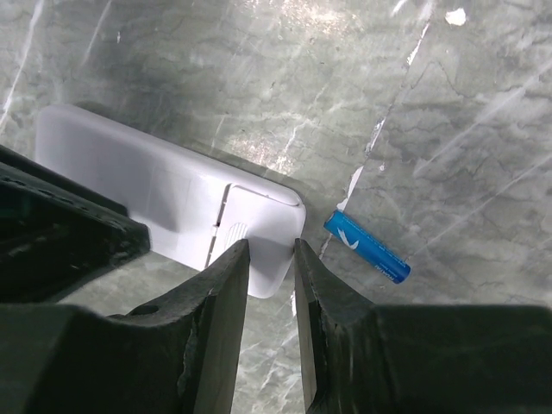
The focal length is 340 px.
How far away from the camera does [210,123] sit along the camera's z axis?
15.8 cm

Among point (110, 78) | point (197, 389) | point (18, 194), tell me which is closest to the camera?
point (197, 389)

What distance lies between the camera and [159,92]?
15.9cm

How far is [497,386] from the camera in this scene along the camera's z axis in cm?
2.9

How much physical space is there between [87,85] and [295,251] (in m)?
0.131

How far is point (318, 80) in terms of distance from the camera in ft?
0.463

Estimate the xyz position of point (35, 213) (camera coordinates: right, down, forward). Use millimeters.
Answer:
(-79, 3, 108)

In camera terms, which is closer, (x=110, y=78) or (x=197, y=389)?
(x=197, y=389)

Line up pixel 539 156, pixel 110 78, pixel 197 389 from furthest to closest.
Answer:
pixel 110 78 > pixel 539 156 > pixel 197 389

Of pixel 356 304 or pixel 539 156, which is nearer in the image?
pixel 356 304

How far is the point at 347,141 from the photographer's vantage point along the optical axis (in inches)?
5.76

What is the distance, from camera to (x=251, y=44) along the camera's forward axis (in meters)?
0.143

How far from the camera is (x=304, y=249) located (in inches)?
4.98

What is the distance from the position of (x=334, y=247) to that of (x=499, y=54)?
0.334ft

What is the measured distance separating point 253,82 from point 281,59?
0.051 ft

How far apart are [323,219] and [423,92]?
0.068 m

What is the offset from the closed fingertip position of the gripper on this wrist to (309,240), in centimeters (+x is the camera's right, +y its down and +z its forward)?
(1.8, -0.2, 1.6)

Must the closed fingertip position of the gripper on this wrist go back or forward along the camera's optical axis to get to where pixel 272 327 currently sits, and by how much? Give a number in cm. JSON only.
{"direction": "forward", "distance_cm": 3.8}

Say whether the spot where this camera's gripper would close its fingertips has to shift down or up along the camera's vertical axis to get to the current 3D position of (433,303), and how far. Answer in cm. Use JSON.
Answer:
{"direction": "down", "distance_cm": 2.8}

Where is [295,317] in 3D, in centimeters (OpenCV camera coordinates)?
(0.7, 6.0, 18.2)

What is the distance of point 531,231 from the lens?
141 mm

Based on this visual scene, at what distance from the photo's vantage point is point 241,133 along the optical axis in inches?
6.14

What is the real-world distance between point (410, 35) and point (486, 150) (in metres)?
0.054

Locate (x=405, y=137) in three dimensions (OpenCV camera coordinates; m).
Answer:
(0.051, -0.028, 0.140)

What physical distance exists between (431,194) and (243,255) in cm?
8.4

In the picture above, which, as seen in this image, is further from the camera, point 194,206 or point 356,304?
point 194,206

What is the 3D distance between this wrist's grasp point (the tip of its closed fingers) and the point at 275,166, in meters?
0.037
